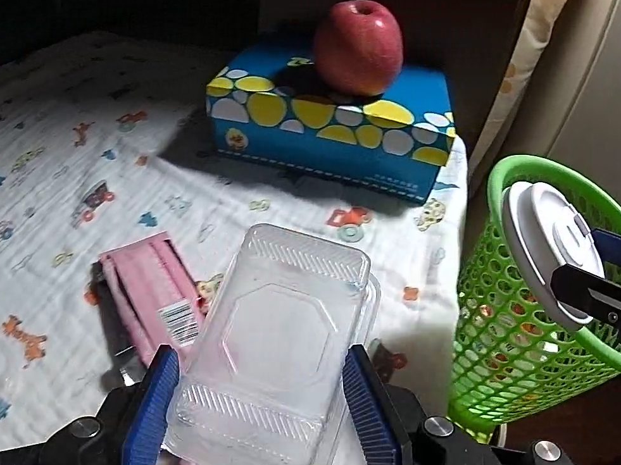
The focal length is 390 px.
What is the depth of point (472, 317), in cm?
34.5
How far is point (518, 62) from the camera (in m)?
0.544
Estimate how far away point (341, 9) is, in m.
0.276
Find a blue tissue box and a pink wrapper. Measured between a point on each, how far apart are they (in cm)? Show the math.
Blue tissue box: pixel (335, 123), depth ≈ 31.3 cm
Pink wrapper: pixel (158, 294), depth ≈ 26.4 cm
Offset in the image plane ≈ 19.4 cm
Depth offset = 31.3 - 26.4 = 4.9 cm
Total distance = √(offset in the image plane² + depth offset²) = √(19.4² + 4.9²) = 20.0 cm
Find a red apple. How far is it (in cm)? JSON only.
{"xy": [357, 47], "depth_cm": 27.1}
